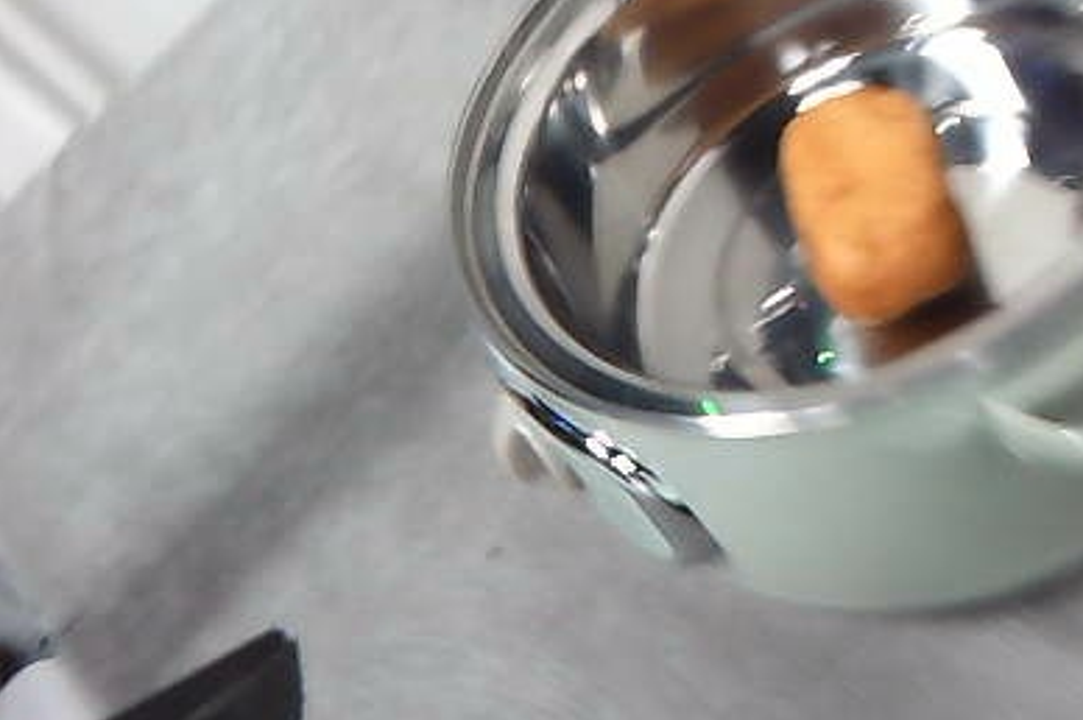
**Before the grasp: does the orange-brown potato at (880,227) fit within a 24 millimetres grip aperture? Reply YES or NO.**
NO

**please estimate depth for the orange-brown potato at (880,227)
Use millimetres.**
About 371 millimetres.

